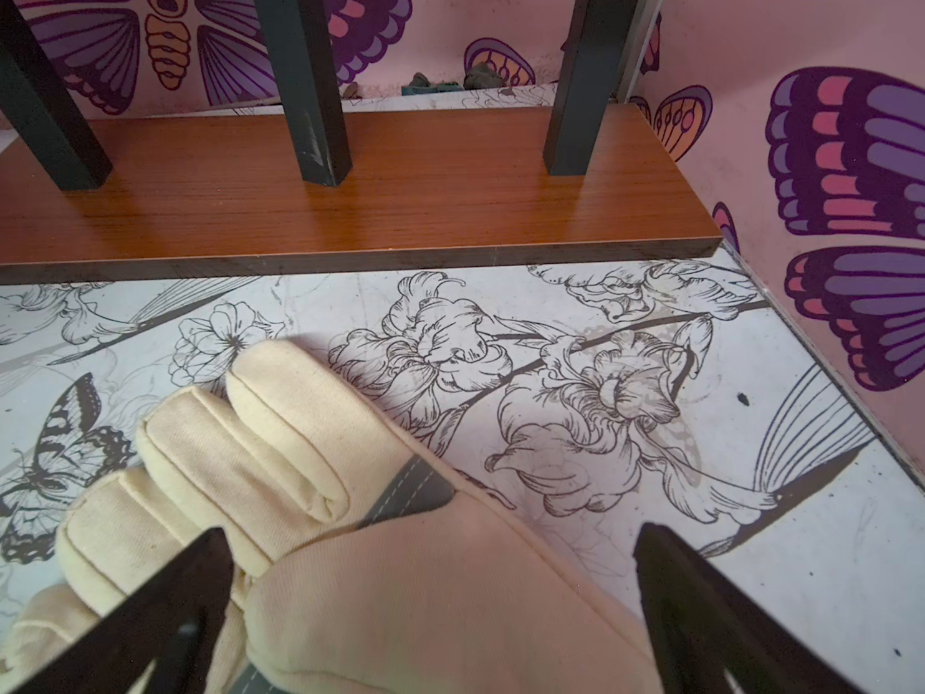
<question>depth of the cream glove near (301, 463)
I need it in m. Just the number.</question>
<answer>0.16</answer>
<question>If I wanted my jaws lined up with the cream glove near (301, 463), how far would I slide sideways (m)? Just the number. Positive means left.</question>
<answer>+0.05</answer>
